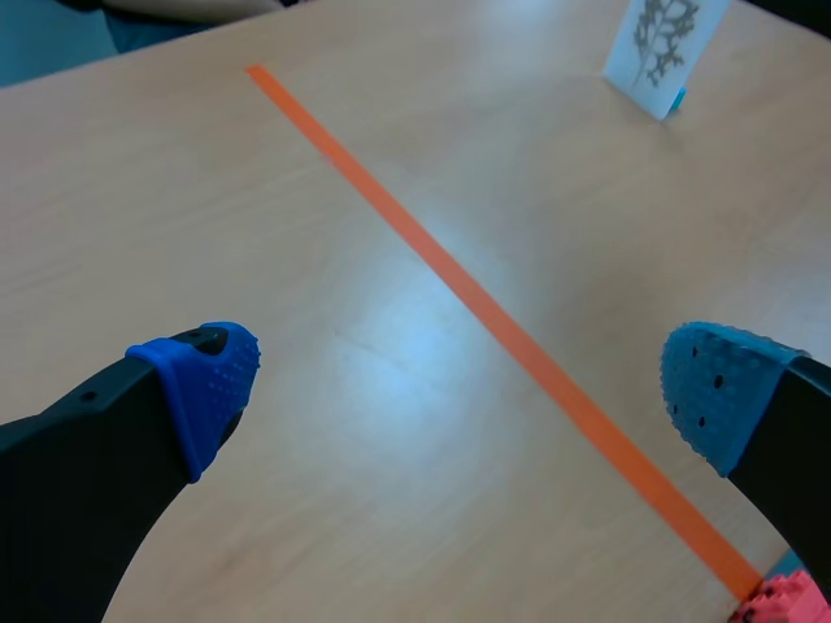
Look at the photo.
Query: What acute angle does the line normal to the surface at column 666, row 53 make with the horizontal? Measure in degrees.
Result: 2
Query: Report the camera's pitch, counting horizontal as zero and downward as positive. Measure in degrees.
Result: 55
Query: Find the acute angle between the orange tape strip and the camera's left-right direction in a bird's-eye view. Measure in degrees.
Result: 54
